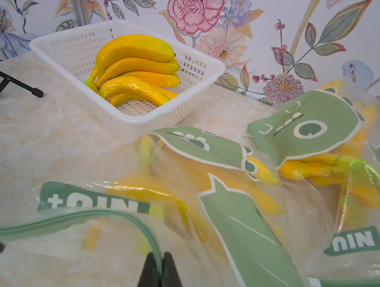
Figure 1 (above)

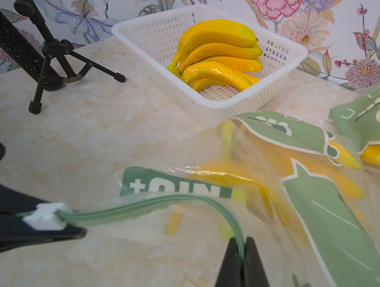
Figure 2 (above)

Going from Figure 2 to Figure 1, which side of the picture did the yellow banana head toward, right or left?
left

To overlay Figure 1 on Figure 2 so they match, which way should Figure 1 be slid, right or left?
right

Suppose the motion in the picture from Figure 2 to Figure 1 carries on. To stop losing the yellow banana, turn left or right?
left

